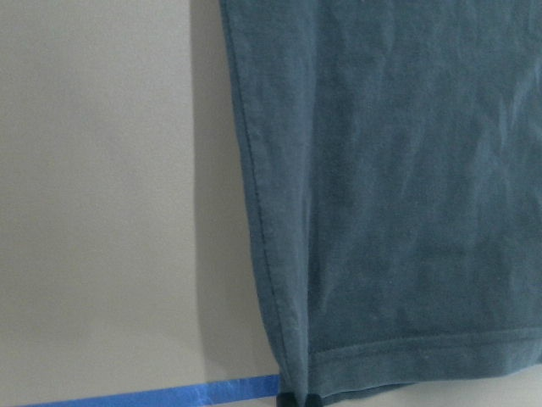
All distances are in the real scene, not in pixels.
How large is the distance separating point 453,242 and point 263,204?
0.117 meters

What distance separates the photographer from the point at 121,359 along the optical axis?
6.43 inches

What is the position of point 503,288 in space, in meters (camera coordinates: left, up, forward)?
(-0.131, -0.047, 0.221)

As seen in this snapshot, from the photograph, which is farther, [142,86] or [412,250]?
[412,250]

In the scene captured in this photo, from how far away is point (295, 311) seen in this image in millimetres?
158

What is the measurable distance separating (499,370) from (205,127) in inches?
7.84

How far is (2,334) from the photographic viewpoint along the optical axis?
0.491 feet

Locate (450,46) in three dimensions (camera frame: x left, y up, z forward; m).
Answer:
(-0.099, 0.088, 0.216)

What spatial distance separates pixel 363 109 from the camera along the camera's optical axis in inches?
7.82

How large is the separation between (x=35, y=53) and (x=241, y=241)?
4.39 inches

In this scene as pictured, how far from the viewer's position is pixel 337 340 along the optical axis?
0.637 feet

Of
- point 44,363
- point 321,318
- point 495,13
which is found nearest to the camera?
point 44,363

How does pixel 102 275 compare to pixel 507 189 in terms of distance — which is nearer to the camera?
pixel 102 275

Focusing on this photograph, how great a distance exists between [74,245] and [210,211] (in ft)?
0.183

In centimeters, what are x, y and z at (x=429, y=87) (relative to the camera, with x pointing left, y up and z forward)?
(-8.5, 6.3, 21.1)

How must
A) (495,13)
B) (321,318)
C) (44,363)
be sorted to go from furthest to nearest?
(495,13)
(321,318)
(44,363)

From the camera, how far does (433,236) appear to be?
0.692ft

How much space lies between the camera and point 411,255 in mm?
207

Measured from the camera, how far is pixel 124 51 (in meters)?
0.163

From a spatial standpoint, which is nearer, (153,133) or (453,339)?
(153,133)

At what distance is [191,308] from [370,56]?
0.150 m

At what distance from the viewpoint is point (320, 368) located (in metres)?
0.190

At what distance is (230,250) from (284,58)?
0.295ft
